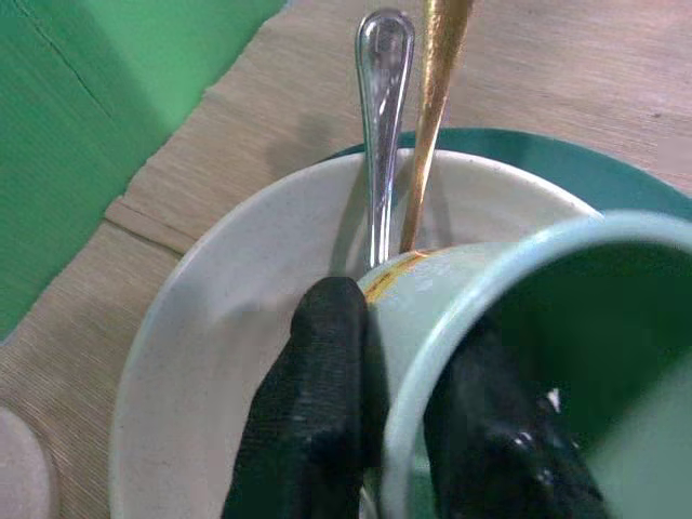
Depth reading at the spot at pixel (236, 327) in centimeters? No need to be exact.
about 15cm
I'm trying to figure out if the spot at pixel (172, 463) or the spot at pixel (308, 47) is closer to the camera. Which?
the spot at pixel (172, 463)
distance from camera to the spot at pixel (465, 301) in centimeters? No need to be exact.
about 6cm
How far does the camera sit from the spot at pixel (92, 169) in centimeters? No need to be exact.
about 24cm
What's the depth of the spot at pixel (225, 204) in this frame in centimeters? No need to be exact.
about 25cm
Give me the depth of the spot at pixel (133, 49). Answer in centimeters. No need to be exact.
about 23cm
